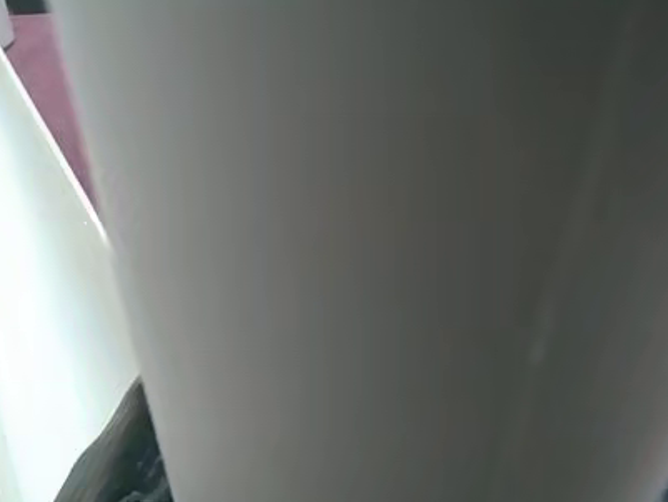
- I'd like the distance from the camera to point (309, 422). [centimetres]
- 6.1 cm
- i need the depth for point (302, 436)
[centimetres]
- 6.2 cm
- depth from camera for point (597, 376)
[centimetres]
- 5.8 cm
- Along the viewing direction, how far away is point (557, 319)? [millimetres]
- 54 mm
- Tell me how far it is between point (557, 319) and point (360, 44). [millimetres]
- 26 mm
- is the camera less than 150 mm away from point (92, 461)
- yes
